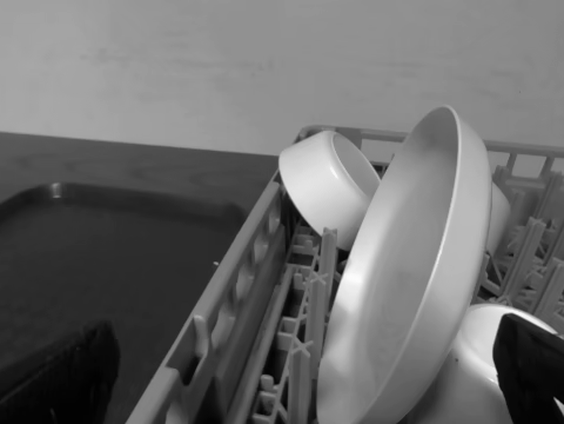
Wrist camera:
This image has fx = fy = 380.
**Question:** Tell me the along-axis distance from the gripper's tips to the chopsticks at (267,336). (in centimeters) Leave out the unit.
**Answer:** 14.2

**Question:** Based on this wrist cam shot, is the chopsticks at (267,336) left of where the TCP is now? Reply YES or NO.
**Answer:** YES

